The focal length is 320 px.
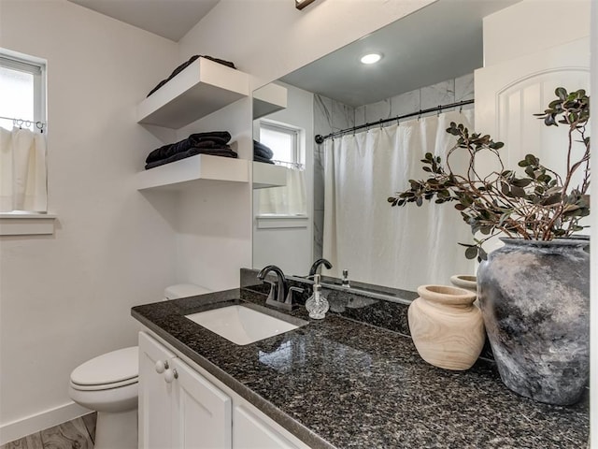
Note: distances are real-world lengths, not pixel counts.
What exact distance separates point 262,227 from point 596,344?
1.41m

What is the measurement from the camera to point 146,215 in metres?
2.18

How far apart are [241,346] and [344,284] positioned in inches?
19.6

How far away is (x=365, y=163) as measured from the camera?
1.23 metres

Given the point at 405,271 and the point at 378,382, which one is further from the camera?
the point at 405,271

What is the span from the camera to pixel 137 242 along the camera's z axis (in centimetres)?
214

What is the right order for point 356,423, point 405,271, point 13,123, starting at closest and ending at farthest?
point 356,423 → point 405,271 → point 13,123

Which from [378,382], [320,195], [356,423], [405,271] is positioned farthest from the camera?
[320,195]

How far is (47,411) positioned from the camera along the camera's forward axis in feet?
5.89

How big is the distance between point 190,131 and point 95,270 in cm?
108

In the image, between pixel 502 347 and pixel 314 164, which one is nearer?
pixel 502 347

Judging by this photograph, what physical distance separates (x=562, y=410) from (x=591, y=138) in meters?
0.55

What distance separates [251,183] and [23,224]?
1.25 meters

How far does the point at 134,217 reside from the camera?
2125 millimetres

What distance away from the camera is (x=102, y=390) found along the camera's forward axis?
56.3 inches

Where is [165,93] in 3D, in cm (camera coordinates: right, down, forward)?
(-74, -73, 177)

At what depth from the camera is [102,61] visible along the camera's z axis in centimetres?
198

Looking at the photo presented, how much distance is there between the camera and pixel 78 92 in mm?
1899

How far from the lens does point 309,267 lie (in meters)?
1.42

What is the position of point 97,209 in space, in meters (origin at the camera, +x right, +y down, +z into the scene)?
(-1.24, -0.10, 1.98)

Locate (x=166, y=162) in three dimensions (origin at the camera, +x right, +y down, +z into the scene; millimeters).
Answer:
(-739, -347, 1787)

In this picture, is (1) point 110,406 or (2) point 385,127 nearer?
(2) point 385,127

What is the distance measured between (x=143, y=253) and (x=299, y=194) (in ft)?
4.26
